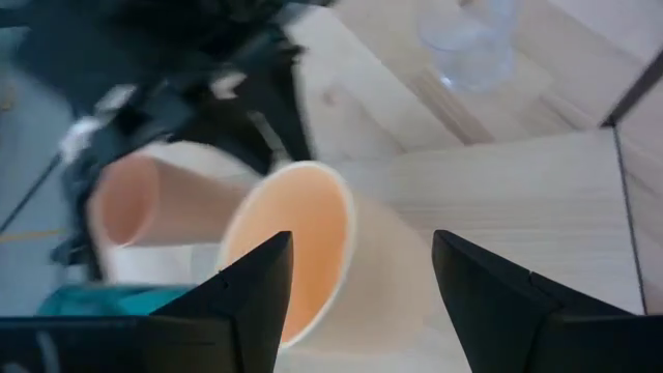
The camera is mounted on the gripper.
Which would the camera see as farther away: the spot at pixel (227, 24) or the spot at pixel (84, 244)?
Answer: The spot at pixel (84, 244).
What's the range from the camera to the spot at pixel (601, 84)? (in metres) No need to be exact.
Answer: 0.27 m.
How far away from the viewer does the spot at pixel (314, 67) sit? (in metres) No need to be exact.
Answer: 0.42 m.
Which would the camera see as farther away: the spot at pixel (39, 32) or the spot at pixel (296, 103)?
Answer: The spot at pixel (296, 103).
